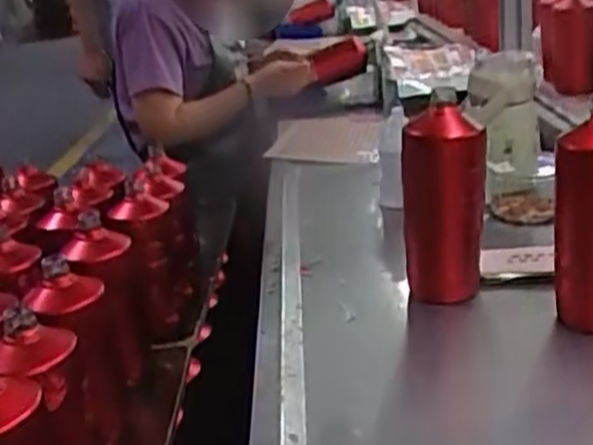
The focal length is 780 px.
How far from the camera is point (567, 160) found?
72.3 cm

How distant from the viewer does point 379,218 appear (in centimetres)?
117.7

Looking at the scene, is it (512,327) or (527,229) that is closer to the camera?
(512,327)

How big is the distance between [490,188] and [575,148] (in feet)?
1.23

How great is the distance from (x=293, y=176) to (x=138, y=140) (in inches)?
16.17

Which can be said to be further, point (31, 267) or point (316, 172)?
point (316, 172)

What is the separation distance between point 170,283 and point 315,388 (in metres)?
0.27

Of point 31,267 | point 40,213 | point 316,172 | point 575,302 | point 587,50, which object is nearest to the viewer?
point 575,302

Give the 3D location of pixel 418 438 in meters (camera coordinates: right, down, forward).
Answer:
(0.140, 0.249, 0.894)

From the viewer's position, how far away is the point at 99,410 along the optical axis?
0.80 m

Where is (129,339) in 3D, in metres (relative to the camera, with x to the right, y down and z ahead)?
(-0.191, 0.133, 0.894)

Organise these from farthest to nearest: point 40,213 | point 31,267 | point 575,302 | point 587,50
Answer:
point 587,50 → point 40,213 → point 31,267 → point 575,302

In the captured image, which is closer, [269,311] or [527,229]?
[269,311]

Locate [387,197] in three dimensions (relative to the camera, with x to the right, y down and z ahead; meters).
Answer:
(0.130, -0.035, 1.116)

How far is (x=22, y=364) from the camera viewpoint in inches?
25.61

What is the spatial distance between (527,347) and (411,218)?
0.20m

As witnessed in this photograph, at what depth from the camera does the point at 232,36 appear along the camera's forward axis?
1.45 metres

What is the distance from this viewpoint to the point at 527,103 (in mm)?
1225

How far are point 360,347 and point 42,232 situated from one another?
0.44m

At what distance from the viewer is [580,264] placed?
2.419 ft

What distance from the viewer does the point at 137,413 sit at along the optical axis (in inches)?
33.39

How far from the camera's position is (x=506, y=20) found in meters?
1.29

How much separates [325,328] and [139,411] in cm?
22.4
